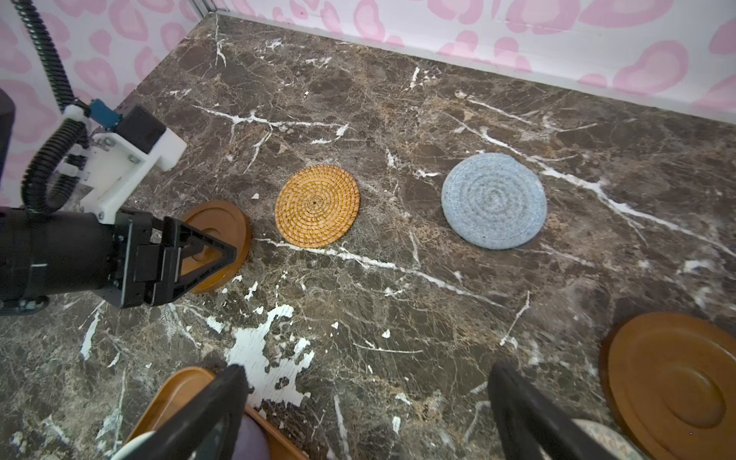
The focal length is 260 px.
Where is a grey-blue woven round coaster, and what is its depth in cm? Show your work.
Pixel: (494, 198)
Endpoints: (494, 153), (494, 249)
Span in the image = 249 − 153 = 96 px
Actual span ≈ 10.9 cm
Depth = focal length × actual span ÷ span in the image = 260 × 10.9 ÷ 96 = 29.5 cm
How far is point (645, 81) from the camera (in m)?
0.311
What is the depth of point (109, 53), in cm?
48.2
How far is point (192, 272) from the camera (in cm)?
23.9
